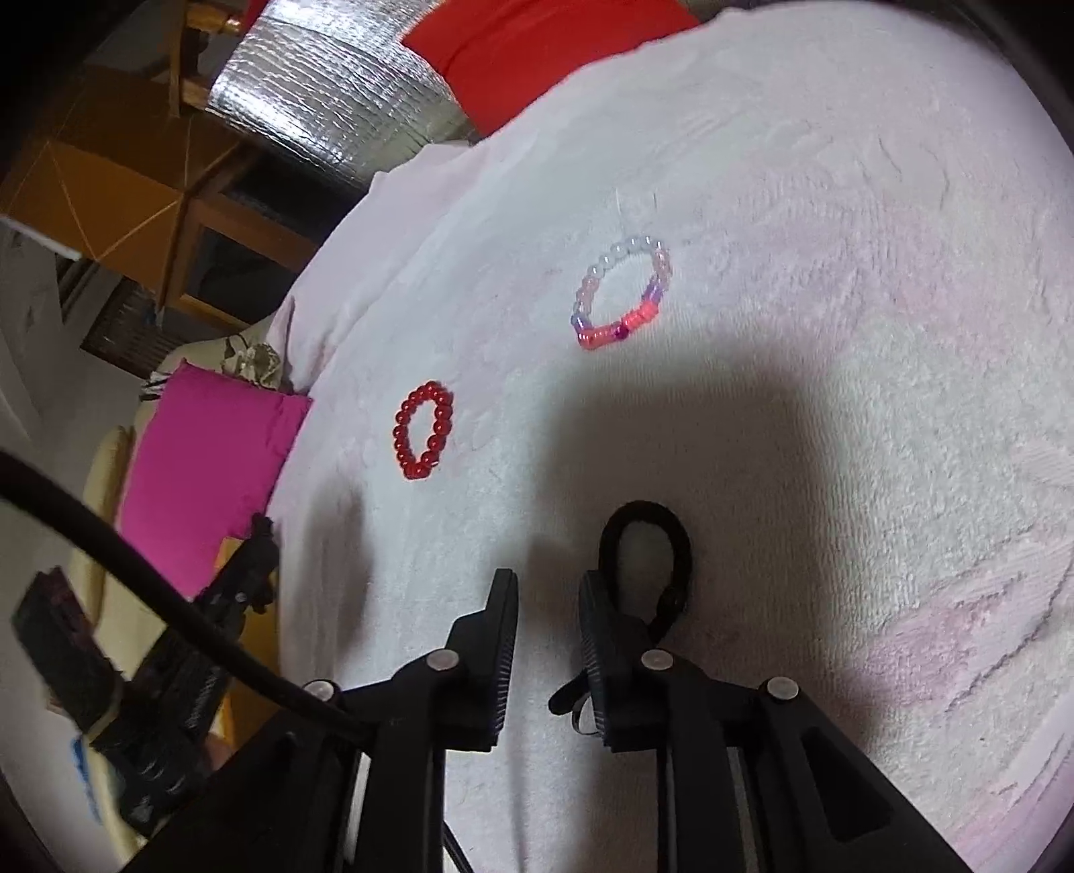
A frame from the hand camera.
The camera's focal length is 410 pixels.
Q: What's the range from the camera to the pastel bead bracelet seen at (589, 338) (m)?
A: ~0.162m
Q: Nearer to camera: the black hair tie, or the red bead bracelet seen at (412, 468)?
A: the black hair tie
